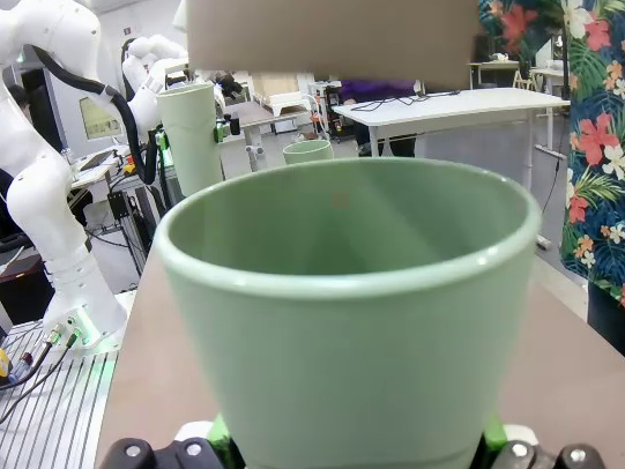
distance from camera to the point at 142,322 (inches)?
Roughly 24.0 in.
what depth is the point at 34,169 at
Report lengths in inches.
26.6 in.
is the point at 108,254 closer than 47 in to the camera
No.
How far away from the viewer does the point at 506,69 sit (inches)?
The depth is 212.8 in.
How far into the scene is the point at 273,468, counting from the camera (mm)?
It's about 82 mm away.
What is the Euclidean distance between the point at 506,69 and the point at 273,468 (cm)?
Approximately 656.9 cm.
